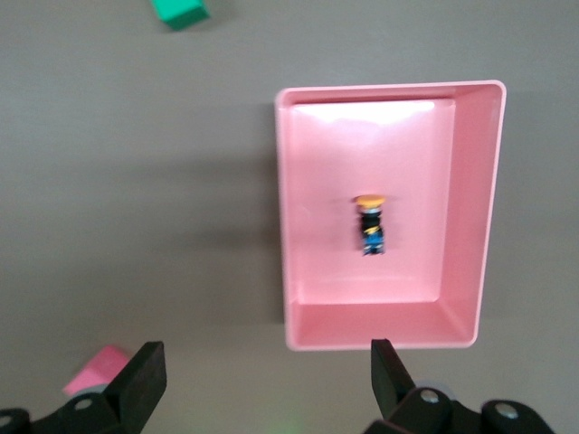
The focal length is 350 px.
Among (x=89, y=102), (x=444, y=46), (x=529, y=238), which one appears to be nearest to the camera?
(x=444, y=46)

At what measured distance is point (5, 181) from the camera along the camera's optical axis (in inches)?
19.92

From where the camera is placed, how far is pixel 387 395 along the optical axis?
0.124 meters

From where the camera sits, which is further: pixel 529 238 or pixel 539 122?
pixel 529 238

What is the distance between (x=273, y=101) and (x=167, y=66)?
0.146 meters

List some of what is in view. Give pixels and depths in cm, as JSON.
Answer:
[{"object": "toy figurine", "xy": [370, 223], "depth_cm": 47.8}, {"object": "bin", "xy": [285, 225], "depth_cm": 42.4}]

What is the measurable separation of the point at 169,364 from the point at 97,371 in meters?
0.108

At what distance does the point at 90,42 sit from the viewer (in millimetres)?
452

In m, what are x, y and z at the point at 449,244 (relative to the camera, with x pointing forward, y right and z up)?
(0.500, 0.226, -0.037)

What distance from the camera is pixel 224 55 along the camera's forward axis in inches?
17.80

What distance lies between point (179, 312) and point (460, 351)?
45.5cm

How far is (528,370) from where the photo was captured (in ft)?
1.855

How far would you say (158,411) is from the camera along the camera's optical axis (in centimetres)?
61.3

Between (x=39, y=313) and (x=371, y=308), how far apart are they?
1.751ft

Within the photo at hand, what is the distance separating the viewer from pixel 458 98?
454mm

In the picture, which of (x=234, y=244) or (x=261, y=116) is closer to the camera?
(x=261, y=116)

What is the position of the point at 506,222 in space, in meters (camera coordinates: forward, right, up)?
(0.500, 0.309, -0.006)

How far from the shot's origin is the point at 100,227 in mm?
521
